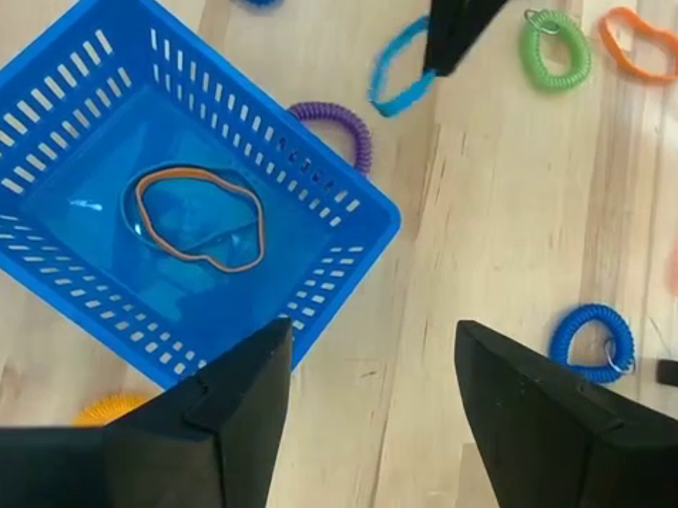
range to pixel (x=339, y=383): 0.241 metres
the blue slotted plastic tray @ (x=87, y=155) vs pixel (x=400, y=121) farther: Pixel (x=400, y=121)
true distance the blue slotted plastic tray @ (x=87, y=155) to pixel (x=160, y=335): 0.094 metres
